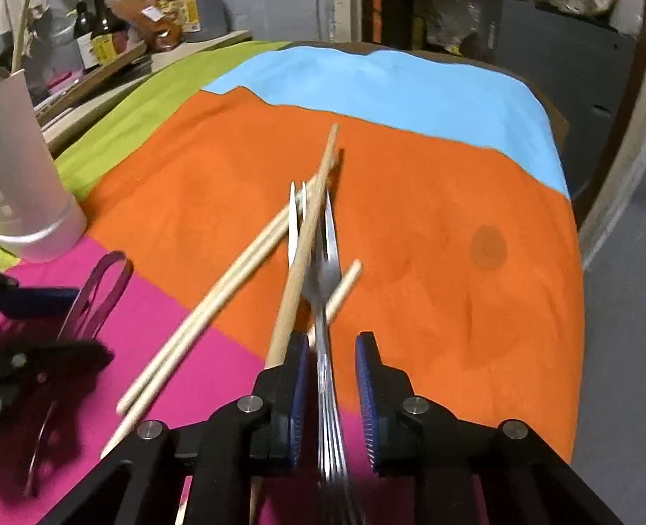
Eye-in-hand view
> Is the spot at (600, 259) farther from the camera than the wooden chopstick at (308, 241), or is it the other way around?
spot at (600, 259)
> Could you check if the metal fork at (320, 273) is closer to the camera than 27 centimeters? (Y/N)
Y
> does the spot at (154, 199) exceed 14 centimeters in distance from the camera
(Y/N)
Y
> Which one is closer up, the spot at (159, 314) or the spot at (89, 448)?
spot at (89, 448)
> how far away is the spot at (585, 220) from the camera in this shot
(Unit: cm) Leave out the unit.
67.7
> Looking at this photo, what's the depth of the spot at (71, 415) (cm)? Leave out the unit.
10.8
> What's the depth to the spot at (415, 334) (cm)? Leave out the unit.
13.3
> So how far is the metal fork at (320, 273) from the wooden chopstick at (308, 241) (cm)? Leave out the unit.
1.7
